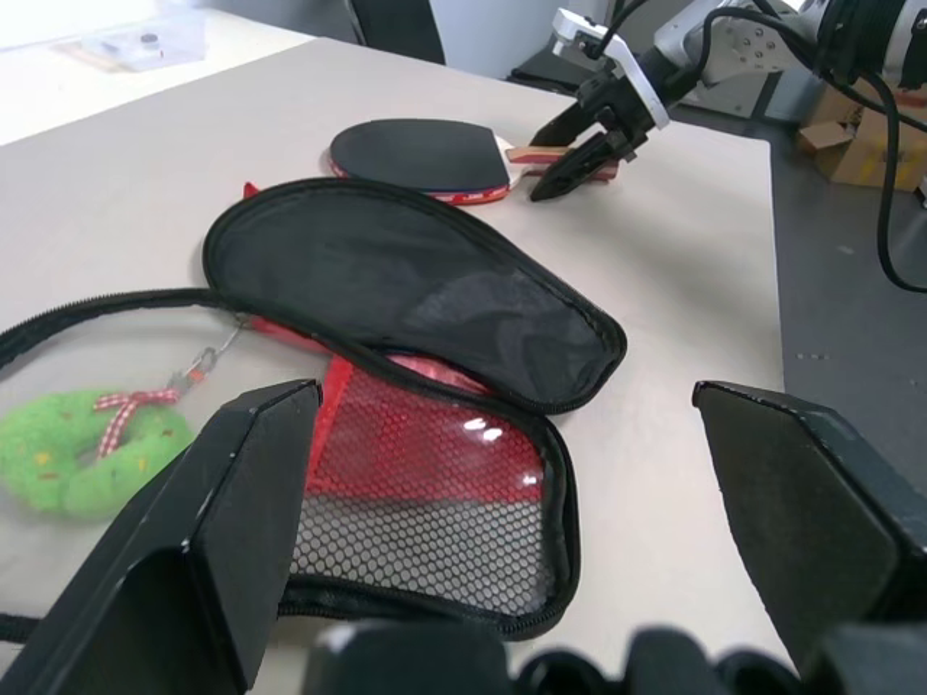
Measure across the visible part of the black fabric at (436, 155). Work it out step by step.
Actual size ~ 14.8 cm
Edge pixels: (330, 155), (500, 155)
Apparent size = 500 - 330 = 170 px
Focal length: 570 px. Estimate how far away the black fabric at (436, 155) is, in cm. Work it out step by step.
Depth = focal length * actual size / apparent size = 570 * 14.8 / 170 = 49.6 cm
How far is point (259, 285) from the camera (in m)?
0.329
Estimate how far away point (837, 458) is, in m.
0.067
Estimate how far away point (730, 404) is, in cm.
9.3
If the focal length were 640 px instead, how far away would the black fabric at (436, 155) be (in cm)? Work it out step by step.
Depth = focal length * actual size / apparent size = 640 * 14.8 / 170 = 55.7 cm
